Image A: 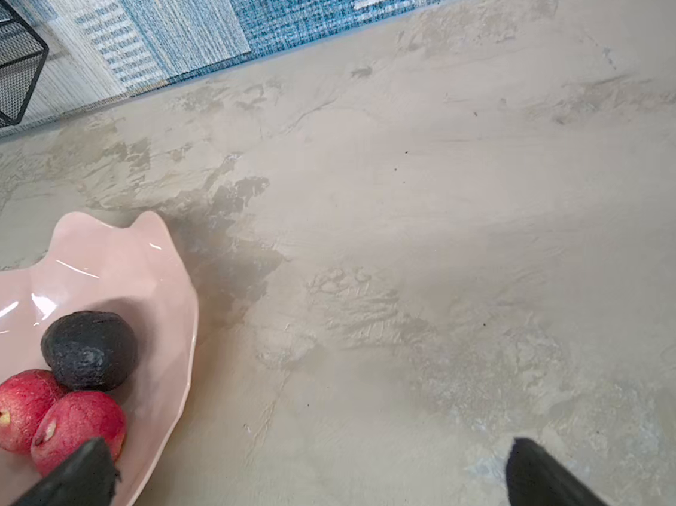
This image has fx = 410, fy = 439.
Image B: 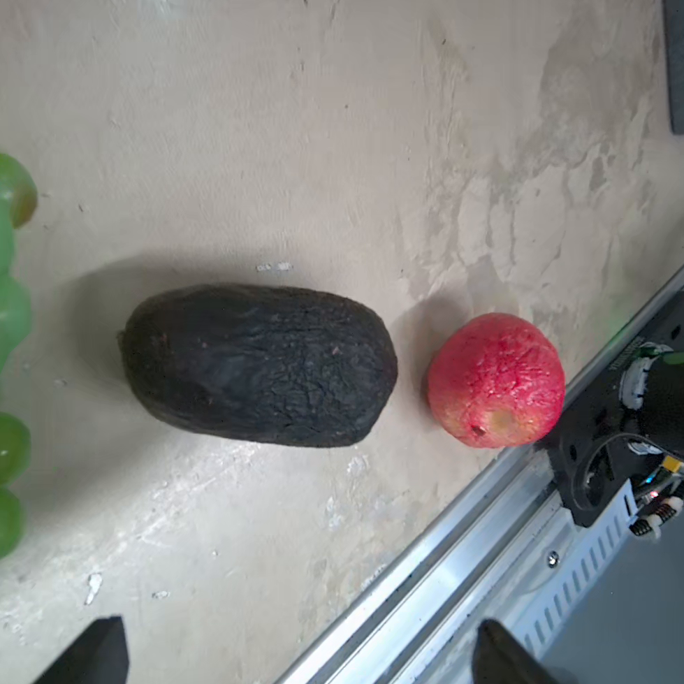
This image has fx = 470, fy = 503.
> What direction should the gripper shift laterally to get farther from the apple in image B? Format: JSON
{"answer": "left"}
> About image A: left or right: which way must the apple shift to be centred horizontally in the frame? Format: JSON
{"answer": "right"}
